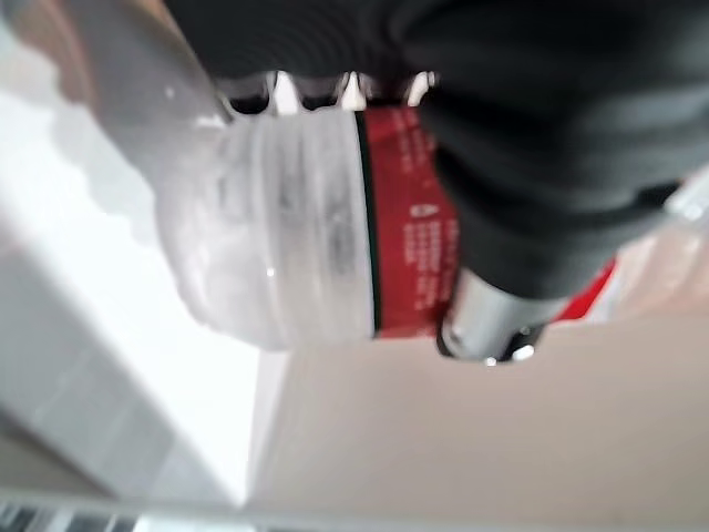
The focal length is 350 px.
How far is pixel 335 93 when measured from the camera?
0.110 meters

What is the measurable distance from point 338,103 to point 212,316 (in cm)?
8.0

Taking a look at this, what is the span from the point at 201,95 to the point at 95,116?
0.035m

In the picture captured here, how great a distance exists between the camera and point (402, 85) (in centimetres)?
9.6

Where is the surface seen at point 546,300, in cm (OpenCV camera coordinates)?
(3.6, 0.3, 6.9)

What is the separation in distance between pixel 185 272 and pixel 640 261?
5.12 inches

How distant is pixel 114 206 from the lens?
8.2cm

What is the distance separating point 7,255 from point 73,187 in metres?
0.018

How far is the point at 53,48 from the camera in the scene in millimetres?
68

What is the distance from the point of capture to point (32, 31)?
65mm

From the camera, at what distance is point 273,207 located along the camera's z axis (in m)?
0.087

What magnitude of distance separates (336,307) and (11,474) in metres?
0.085

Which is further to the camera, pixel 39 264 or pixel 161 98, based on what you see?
pixel 161 98

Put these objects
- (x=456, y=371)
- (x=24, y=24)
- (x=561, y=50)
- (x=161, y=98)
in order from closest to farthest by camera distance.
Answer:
(x=561, y=50) < (x=24, y=24) < (x=161, y=98) < (x=456, y=371)

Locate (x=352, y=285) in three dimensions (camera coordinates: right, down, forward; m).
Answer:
(-0.002, 0.000, 0.090)

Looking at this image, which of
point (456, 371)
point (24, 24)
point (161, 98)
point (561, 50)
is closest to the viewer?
point (561, 50)

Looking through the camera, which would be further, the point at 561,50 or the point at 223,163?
the point at 223,163

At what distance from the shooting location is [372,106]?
98 mm

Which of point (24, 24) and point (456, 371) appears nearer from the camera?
point (24, 24)

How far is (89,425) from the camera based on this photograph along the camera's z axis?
8.5 cm

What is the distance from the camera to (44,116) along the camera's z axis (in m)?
0.069

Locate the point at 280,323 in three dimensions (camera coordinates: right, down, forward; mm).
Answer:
(-22, 10, 96)

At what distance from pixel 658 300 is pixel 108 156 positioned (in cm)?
16.0
